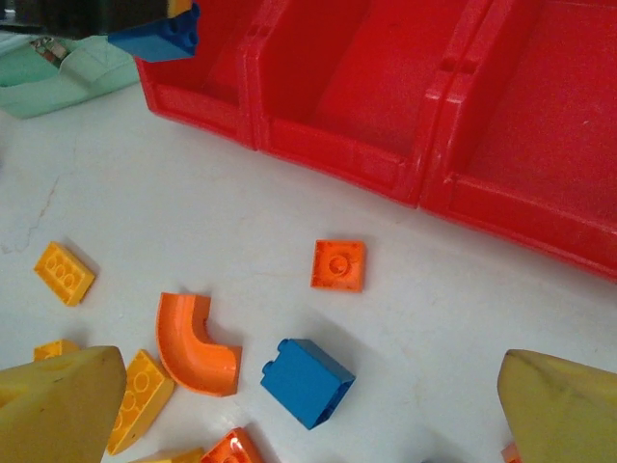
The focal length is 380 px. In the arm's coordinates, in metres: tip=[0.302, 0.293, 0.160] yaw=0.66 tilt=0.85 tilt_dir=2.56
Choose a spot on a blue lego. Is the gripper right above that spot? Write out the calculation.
Blue lego: at (309, 383)
Where the gripper would land: (396, 361)
Error right in the image ~ -0.043 m
Error up in the image ~ -0.012 m
Image right, in the arm's axes = (cos(yaw), sin(yaw)) = (cos(0.66), sin(0.66)) = (0.790, 0.613)
Image up, in the arm's axes = (-sin(yaw), cos(yaw)) = (-0.613, 0.790)
Move = error right * image right + error up * image up = -0.043 * (0.790, 0.613) + (-0.012) * (-0.613, 0.790) = (-0.027, -0.036) m
New position = tip + move = (0.302, 0.293) + (-0.027, -0.036) = (0.275, 0.257) m
Distance to move = sqrt((-0.027)**2 + (-0.036)**2) = 0.045 m
Lined up (within 0.02 m)? 0.045 >= 0.02, so no
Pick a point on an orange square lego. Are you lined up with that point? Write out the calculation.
Orange square lego: at (339, 259)
Where the gripper would land: (396, 361)
Error right in the image ~ -0.030 m
Error up in the image ~ 0.061 m
Image right, in the arm's axes = (cos(yaw), sin(yaw)) = (cos(0.66), sin(0.66)) = (0.790, 0.613)
Image up, in the arm's axes = (-sin(yaw), cos(yaw)) = (-0.613, 0.790)
Move = error right * image right + error up * image up = -0.030 * (0.790, 0.613) + 0.061 * (-0.613, 0.790) = (-0.061, 0.030) m
New position = tip + move = (0.302, 0.293) + (-0.061, 0.030) = (0.241, 0.323) m
Distance to move = sqrt((-0.061)**2 + 0.030**2) = 0.068 m
Lined up (within 0.02 m)? 0.068 >= 0.02, so no
